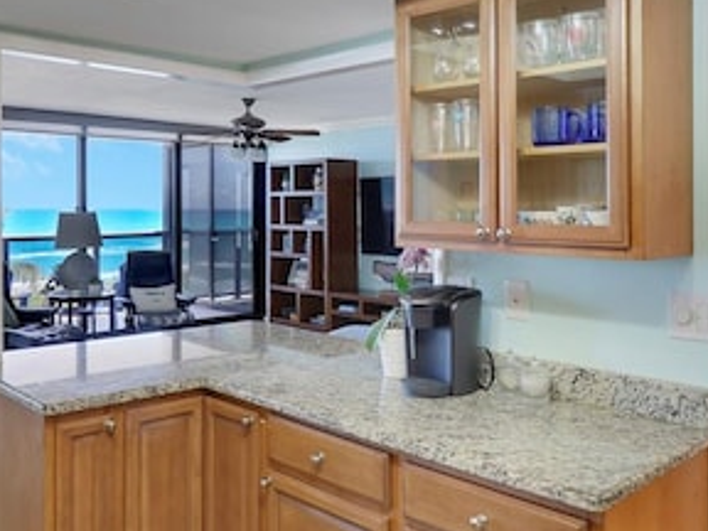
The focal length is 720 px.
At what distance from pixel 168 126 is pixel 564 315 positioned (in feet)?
21.3

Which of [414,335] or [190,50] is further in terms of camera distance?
[190,50]

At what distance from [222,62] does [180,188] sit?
202 inches

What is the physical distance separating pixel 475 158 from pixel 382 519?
105cm

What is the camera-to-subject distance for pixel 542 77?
200cm

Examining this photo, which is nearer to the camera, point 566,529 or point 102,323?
point 566,529

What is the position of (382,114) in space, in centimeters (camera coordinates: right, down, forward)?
(25, -140, 656)

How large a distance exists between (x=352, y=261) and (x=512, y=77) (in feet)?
18.0

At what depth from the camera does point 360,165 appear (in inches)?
294

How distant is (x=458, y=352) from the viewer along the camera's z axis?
2.24m

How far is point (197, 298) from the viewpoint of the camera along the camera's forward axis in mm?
8756

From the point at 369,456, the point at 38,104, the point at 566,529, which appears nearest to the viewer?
the point at 566,529

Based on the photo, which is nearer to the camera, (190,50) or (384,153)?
(190,50)

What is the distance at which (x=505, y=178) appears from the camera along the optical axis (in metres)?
2.04

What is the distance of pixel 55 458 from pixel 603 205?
1735 millimetres

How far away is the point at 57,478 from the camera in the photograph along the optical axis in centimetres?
220

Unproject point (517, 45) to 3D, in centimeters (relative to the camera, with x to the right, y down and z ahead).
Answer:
(46, -62, 201)

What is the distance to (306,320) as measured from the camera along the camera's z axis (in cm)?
771

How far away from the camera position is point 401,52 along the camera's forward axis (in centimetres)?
228

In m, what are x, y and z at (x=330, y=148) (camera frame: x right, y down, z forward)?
(-0.26, -1.30, 7.86)

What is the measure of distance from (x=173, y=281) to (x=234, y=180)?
1.83 m

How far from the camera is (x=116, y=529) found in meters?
2.35

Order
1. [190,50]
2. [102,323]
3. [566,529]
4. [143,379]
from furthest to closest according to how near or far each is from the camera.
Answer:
[102,323], [190,50], [143,379], [566,529]
